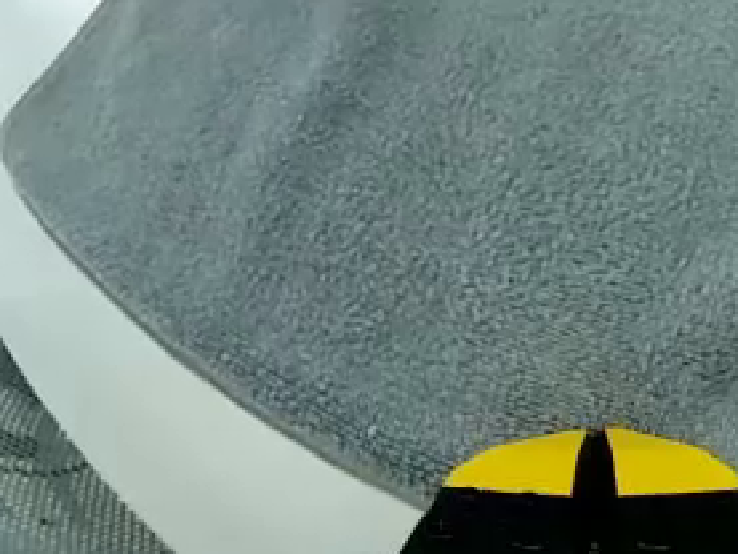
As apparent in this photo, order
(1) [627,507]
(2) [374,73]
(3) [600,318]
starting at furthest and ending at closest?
(2) [374,73] > (3) [600,318] > (1) [627,507]

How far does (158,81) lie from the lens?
214mm

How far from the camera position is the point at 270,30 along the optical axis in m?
0.198

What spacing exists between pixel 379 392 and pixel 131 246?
10.7 cm

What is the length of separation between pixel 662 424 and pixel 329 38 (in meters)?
0.159

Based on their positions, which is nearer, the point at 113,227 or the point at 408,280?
the point at 408,280

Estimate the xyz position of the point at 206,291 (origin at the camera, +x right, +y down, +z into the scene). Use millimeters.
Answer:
(-51, 6, 172)

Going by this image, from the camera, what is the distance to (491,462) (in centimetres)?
9.7

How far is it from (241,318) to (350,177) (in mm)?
52

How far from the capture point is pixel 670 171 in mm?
129

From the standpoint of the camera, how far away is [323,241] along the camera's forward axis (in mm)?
160

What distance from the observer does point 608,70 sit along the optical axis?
0.144 metres

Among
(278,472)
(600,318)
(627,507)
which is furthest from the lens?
(278,472)

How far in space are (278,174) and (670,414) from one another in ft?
0.425

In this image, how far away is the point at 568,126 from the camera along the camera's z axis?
0.143 m

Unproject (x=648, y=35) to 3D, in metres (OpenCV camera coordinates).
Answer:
(0.081, -0.073, 0.142)

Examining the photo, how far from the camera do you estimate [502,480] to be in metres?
0.090

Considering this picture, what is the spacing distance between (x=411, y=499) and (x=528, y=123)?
0.344 feet

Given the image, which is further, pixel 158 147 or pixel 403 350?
pixel 158 147

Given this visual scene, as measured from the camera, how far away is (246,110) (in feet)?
0.617

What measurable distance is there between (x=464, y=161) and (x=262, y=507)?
112 mm

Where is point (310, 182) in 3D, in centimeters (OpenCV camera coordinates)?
(-1.8, -2.7, 16.9)
